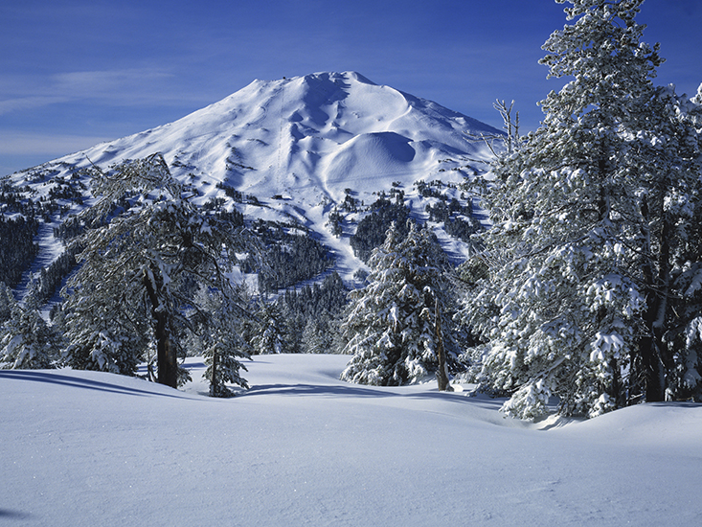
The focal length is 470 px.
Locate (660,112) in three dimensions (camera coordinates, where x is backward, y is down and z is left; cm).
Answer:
(-1121, -356, -730)

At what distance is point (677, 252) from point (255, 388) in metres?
16.5

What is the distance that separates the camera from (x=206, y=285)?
45.9 feet

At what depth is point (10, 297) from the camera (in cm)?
3853

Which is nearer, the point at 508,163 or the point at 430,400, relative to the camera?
the point at 508,163

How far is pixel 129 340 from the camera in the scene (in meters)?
21.9

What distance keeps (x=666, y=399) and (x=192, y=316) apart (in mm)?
13426

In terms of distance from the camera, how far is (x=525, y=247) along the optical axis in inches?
497

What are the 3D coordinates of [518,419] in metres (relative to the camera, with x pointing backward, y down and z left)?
(-11.96, 3.93, -4.22)

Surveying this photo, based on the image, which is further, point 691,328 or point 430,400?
point 430,400

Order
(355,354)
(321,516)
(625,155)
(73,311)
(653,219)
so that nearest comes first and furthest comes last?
(321,516) < (625,155) < (653,219) < (73,311) < (355,354)

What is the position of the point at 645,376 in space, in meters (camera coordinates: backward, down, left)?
(-12.25, 2.91, -7.59)

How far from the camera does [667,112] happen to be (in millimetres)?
11685

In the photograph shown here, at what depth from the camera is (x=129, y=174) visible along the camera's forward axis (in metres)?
13.7

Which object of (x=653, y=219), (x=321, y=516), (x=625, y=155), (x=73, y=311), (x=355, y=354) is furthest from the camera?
(x=355, y=354)

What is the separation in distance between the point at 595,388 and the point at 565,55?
26.8 ft

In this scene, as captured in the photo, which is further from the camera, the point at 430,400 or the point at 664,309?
the point at 430,400

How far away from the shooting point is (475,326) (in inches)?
643

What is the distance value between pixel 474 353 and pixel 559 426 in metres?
5.06

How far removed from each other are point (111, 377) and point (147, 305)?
4695mm

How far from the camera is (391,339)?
983 inches

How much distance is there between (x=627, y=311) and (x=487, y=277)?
7.92 metres

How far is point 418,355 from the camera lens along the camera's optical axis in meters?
24.3
